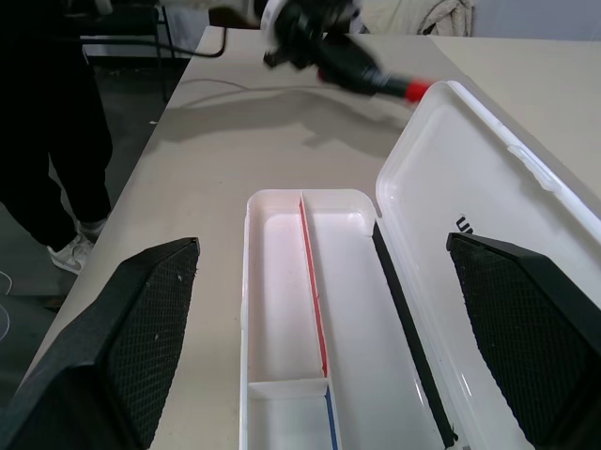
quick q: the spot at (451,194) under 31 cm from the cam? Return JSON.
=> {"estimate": true}
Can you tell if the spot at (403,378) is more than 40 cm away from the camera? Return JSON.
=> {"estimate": false}
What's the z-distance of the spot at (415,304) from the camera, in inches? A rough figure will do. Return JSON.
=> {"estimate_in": 8}
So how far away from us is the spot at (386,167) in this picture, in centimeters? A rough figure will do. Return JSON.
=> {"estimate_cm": 25}
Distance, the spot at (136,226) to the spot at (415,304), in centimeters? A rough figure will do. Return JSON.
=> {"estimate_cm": 19}
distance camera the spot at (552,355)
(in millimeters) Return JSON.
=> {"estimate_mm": 63}
